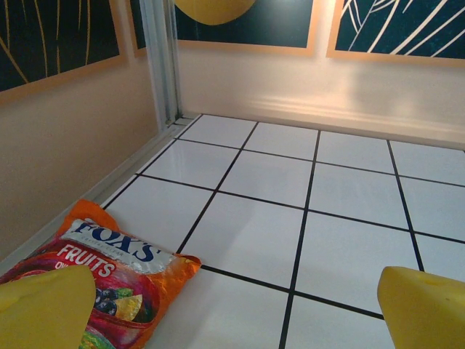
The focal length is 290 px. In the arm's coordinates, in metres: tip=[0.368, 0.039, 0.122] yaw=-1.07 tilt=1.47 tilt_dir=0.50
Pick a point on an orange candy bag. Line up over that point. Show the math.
Orange candy bag: pixel (109, 269)
Going straight down, the gripper lands: below the image
Gap right in the image ≈ -0.082 m
Gap up in the image ≈ 0.065 m
Image right, in the arm's axes = (cos(yaw), sin(yaw)) = (cos(-1.07), sin(-1.07)) = (0.480, -0.877)
Image up, in the arm's axes = (-sin(yaw), cos(yaw)) = (0.877, 0.480)
Move = gap right × image right + gap up × image up = -0.082 × (0.480, -0.877) + 0.065 × (0.877, 0.480) = (0.018, 0.103) m
Goal = tip + move = (0.368, 0.039) + (0.018, 0.103) = (0.386, 0.142) m
Length of the move = √(0.018² + 0.103²) = 0.105 m
Lined up before moving (within 0.02 m)? 0.105 ≥ 0.02, so no
